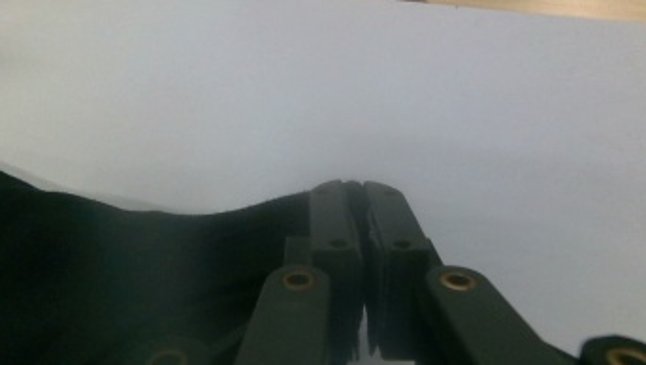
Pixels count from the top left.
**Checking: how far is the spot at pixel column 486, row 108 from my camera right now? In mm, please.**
218 millimetres

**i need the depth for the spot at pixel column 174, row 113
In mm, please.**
252 millimetres

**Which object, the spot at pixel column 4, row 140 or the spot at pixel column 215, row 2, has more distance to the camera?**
the spot at pixel column 215, row 2

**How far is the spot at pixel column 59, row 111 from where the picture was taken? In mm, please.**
271 millimetres

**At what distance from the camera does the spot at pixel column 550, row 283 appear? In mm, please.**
156 millimetres

